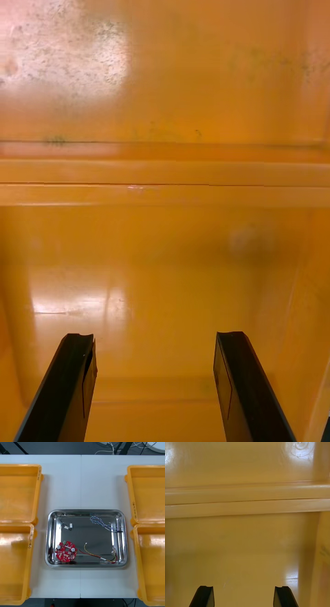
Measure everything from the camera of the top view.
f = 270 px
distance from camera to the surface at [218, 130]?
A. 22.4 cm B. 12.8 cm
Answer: A
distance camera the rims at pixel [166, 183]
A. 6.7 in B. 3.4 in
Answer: A
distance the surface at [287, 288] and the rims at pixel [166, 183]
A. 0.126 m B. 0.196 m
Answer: B
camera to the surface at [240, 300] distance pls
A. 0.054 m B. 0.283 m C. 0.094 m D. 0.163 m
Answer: B
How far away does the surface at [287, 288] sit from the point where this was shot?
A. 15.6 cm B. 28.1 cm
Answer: B
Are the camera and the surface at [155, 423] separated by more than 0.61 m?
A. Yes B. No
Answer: B
